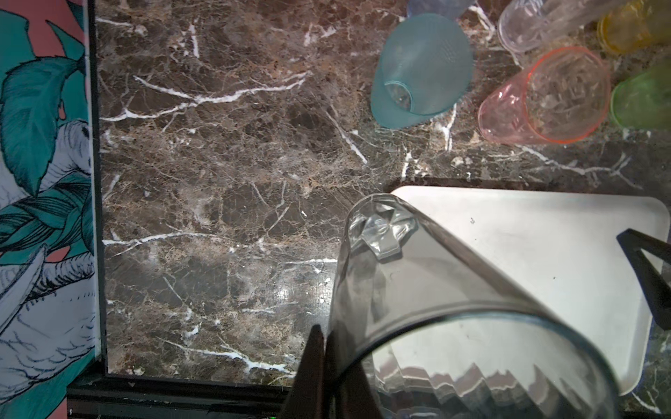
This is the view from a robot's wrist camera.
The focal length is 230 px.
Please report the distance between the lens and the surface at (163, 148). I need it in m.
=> 0.325 m
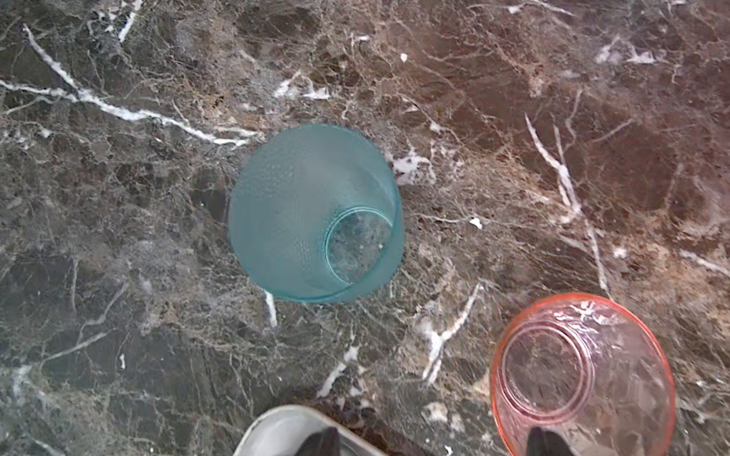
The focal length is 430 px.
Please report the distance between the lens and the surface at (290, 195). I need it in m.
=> 0.210 m
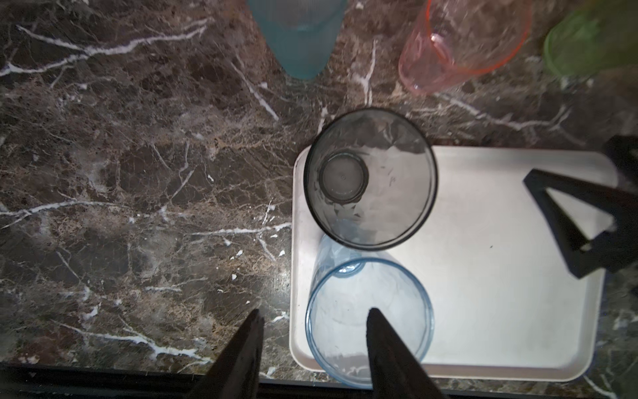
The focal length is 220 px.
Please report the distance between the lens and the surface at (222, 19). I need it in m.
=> 0.267 m
